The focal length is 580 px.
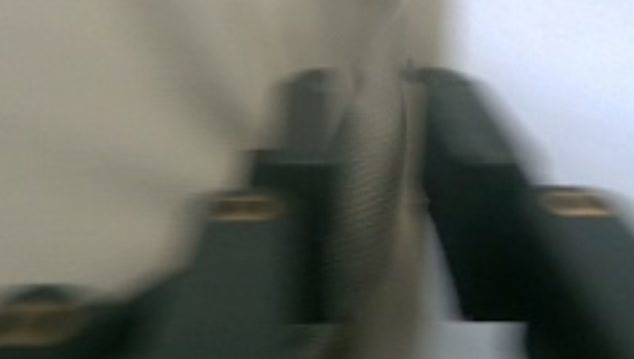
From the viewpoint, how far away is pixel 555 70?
0.15 meters

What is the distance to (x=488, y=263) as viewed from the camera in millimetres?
81

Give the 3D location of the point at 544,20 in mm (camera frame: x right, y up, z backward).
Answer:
(64, 45, -159)

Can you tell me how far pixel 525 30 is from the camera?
157mm

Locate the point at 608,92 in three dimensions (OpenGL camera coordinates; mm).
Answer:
(76, 23, -147)

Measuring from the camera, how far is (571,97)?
0.15m

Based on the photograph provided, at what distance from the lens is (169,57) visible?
0.571 feet

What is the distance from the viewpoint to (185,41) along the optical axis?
0.575 ft

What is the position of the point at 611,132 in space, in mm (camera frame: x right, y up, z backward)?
(73, 12, -141)

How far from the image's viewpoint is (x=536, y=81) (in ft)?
0.49

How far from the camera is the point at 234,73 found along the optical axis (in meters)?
0.17

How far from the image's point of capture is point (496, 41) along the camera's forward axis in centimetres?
15.5
